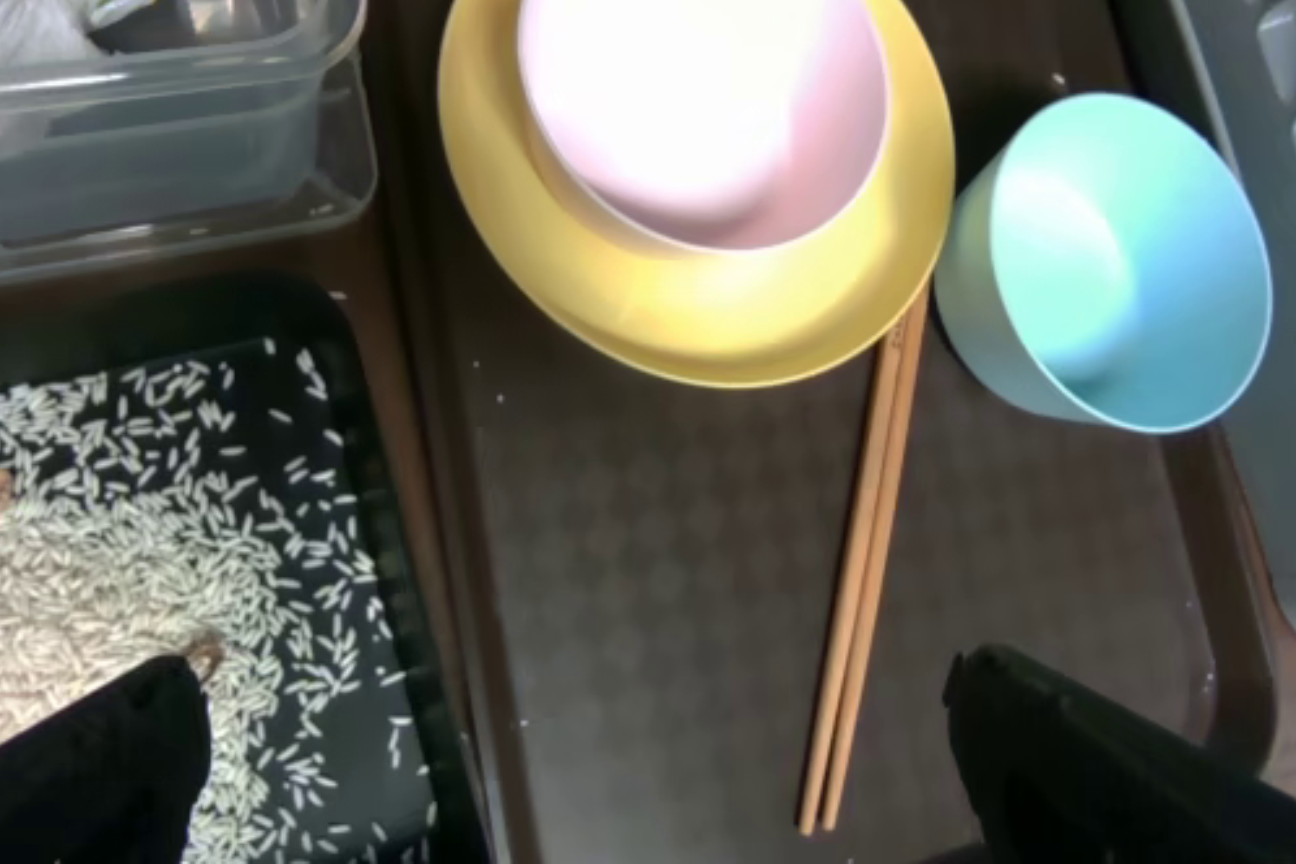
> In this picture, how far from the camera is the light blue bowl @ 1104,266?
approx. 332 millimetres
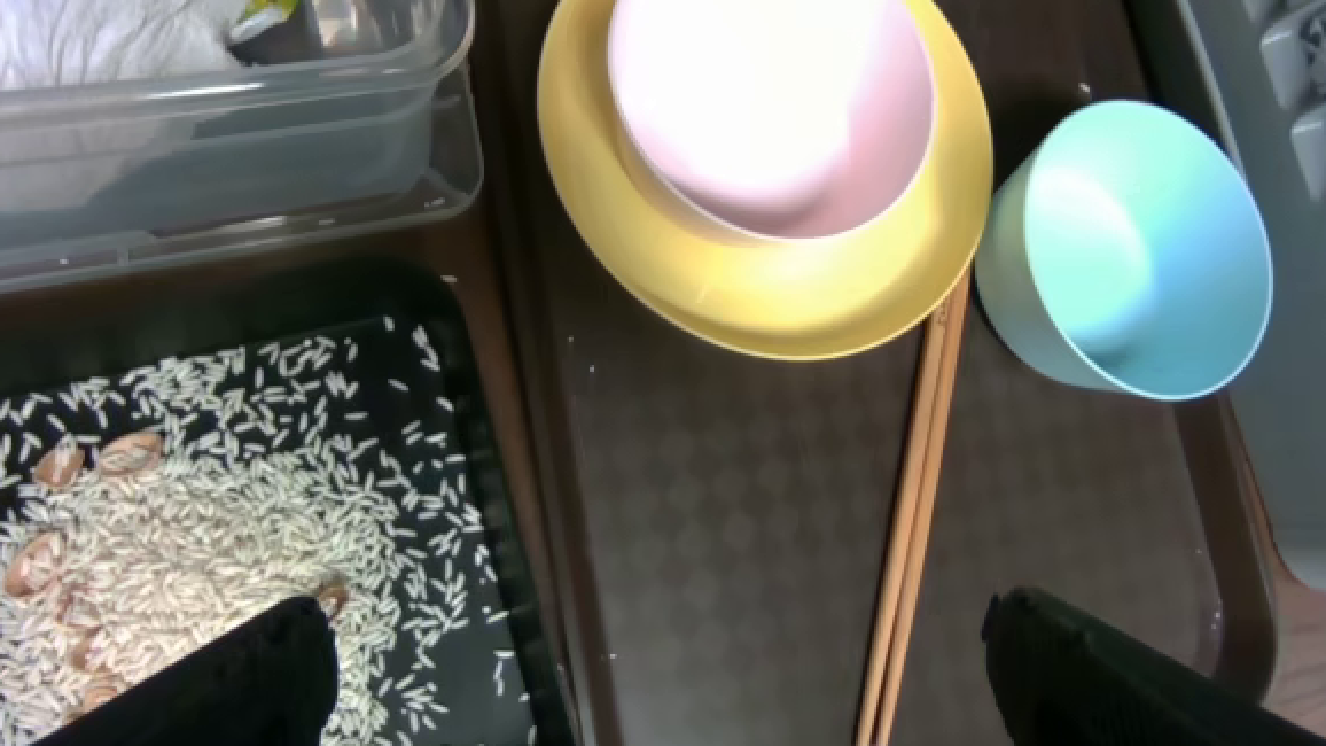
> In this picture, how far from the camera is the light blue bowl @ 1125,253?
approx. 333 millimetres
